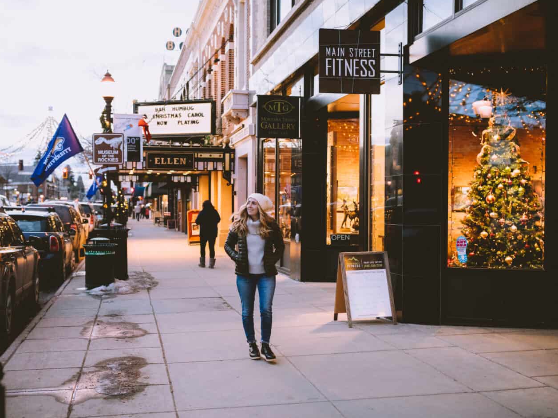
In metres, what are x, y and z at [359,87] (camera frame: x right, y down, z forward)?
(1.15, -1.73, 8.88)

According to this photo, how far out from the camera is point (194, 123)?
85.3ft

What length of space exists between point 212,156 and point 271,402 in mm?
18176

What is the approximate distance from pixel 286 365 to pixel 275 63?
10.9 metres

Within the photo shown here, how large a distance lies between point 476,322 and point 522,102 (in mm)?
3089

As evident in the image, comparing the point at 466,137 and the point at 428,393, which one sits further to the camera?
the point at 466,137

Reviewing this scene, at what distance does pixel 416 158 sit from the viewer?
8.57m

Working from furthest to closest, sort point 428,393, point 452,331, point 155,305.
point 155,305
point 452,331
point 428,393

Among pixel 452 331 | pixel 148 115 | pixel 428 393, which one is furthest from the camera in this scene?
pixel 148 115

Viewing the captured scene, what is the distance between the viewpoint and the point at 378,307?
8.63 meters

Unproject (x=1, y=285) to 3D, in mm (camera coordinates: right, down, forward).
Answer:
(-3399, 941, 7515)

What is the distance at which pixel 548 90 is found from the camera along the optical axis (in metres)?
8.43

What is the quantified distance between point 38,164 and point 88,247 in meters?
3.86

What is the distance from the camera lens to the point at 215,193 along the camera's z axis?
26.1 metres

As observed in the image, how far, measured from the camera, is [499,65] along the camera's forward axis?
864 centimetres

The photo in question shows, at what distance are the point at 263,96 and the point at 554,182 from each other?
6.74 m

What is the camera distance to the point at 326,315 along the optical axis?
31.2ft

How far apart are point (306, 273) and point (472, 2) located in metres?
7.25

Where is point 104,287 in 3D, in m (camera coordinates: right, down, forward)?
(-3.40, 1.53, 11.96)

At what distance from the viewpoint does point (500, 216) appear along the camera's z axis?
8.81 meters

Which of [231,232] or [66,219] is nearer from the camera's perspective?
[231,232]

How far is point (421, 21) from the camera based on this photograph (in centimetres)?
877

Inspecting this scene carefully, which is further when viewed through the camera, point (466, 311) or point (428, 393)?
point (466, 311)
